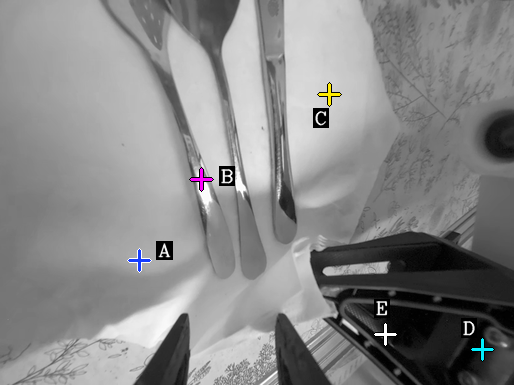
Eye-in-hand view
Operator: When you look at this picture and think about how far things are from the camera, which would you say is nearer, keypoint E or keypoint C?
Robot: keypoint E
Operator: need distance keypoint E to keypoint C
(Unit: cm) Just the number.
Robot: 11.9
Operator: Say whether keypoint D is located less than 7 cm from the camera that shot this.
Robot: No.
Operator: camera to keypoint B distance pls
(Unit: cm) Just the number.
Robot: 9.8
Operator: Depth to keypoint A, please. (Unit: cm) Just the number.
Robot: 9.2
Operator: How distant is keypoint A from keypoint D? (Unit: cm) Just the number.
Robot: 14.9
